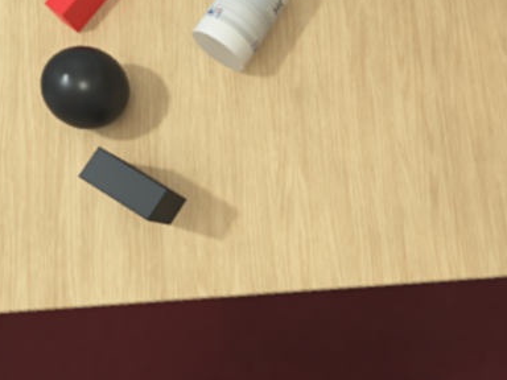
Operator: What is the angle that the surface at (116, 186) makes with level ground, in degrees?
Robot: 0 deg
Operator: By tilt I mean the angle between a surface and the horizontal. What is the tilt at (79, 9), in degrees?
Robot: 90 deg
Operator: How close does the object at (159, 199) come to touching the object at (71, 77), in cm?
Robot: 3 cm
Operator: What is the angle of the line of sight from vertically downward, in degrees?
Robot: 8 deg
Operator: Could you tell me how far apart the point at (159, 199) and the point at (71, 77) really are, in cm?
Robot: 11 cm
